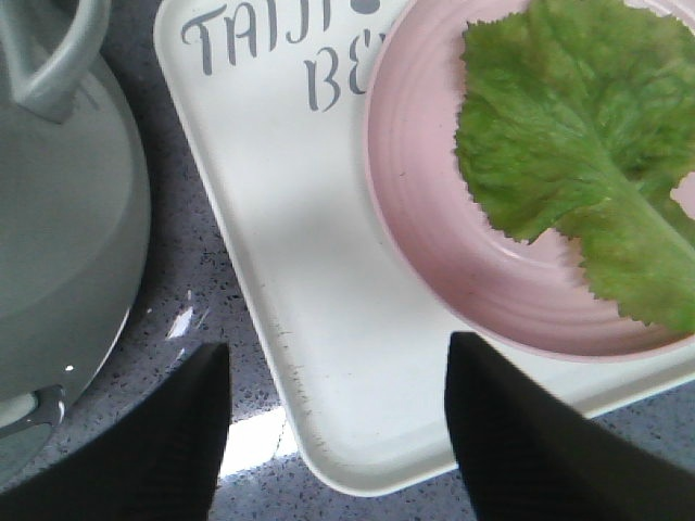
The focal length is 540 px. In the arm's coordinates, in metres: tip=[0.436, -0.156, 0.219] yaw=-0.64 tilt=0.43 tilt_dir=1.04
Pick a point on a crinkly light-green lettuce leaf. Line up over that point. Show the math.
Crinkly light-green lettuce leaf: pixel (576, 135)
Spot straight below the gripper: (342, 312)
Gap right in the picture ≈ 0.107 m
Gap up in the picture ≈ 0.085 m
Picture right, in the arm's axes = (cos(yaw), sin(yaw)) = (cos(-0.64), sin(-0.64)) = (0.802, -0.597)
Picture up, in the arm's axes = (-sin(yaw), cos(yaw)) = (0.597, 0.802)
Move = gap right × picture right + gap up × picture up = 0.107 × (0.802, -0.597) + 0.085 × (0.597, 0.802) = (0.137, 0.004) m
Goal = tip + move = (0.436, -0.156) + (0.137, 0.004) = (0.573, -0.152) m
Length of the move = √(0.137² + 0.004²) = 0.137 m
Already lined up (within 0.02 m)? 0.137 ≥ 0.02, so no
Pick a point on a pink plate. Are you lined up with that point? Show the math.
Pink plate: pixel (522, 293)
Spot straight below the gripper: (342, 312)
Gap right in the picture ≈ 0.087 m
Gap up in the picture ≈ 0.010 m
Picture right, in the arm's axes = (cos(yaw), sin(yaw)) = (cos(-0.64), sin(-0.64)) = (0.802, -0.597)
Picture up, in the arm's axes = (-sin(yaw), cos(yaw)) = (0.597, 0.802)
Move = gap right × picture right + gap up × picture up = 0.087 × (0.802, -0.597) + 0.010 × (0.597, 0.802) = (0.076, -0.044) m
Goal = tip + move = (0.436, -0.156) + (0.076, -0.044) = (0.512, -0.200) m
Length of the move = √(0.076² + (-0.044)²) = 0.088 m
Lined up (within 0.02 m)? 0.088 ≥ 0.02, so no
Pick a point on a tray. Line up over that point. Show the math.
Tray: pixel (266, 76)
Spot straight below the gripper: (342, 312)
Gap right in the picture ≈ -0.040 m
Gap up in the picture ≈ 0.119 m
Picture right, in the arm's axes = (cos(yaw), sin(yaw)) = (cos(-0.64), sin(-0.64)) = (0.802, -0.597)
Picture up, in the arm's axes = (-sin(yaw), cos(yaw)) = (0.597, 0.802)
Move = gap right × picture right + gap up × picture up = -0.040 × (0.802, -0.597) + 0.119 × (0.597, 0.802) = (0.039, 0.119) m
Goal = tip + move = (0.436, -0.156) + (0.039, 0.119) = (0.475, -0.037) m
Length of the move = √(0.039² + 0.119²) = 0.125 m
Already lined up (within 0.02 m)? 0.125 ≥ 0.02, so no
